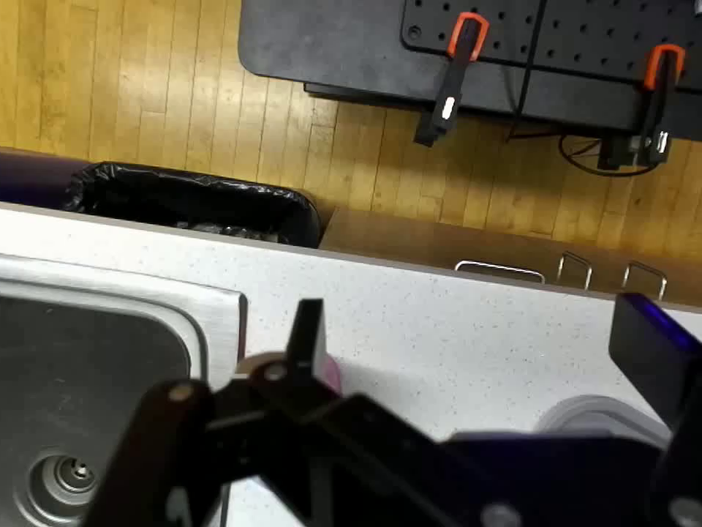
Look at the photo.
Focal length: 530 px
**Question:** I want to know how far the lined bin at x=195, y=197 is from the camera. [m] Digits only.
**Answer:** 0.845

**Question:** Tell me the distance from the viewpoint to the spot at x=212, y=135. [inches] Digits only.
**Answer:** 52.0

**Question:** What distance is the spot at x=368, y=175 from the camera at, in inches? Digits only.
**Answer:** 52.5

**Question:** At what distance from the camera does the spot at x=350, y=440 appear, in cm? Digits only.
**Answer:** 8.6

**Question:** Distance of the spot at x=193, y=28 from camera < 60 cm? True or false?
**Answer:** False.

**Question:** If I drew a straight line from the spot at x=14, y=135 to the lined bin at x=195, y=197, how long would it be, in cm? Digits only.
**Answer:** 77.9

